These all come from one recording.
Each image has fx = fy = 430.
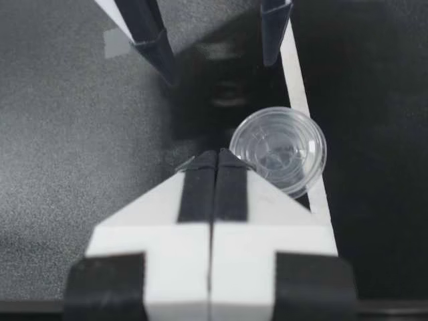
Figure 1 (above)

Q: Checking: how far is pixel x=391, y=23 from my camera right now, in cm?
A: Around 24 cm.
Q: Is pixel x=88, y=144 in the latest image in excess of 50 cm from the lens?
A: No.
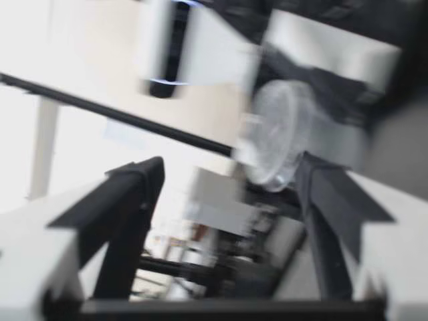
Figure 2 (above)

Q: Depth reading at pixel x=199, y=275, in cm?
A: Around 83 cm.
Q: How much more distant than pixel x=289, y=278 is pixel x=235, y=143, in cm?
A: Around 15 cm.
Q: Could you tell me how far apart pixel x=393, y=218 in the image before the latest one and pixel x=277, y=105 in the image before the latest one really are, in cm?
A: Around 9 cm.
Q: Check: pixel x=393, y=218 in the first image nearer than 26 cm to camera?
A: Yes.
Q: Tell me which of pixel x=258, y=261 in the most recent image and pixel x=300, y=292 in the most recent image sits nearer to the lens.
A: Pixel x=300, y=292 in the most recent image.
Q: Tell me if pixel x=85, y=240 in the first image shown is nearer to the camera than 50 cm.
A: Yes.
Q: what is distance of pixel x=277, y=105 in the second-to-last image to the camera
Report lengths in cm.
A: Around 24 cm.
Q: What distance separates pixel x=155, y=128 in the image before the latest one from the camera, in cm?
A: Around 26 cm.
